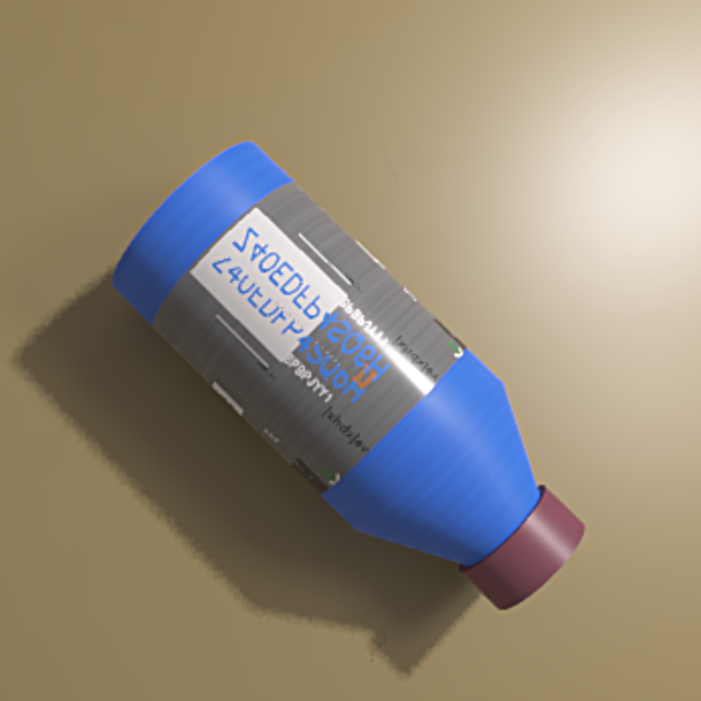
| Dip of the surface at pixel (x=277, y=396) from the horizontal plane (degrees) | 47 |
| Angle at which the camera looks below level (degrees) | 77 |
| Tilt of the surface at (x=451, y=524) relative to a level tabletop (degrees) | 44 |
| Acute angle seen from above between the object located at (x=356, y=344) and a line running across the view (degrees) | 44 |
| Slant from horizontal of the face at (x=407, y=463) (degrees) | 22 |
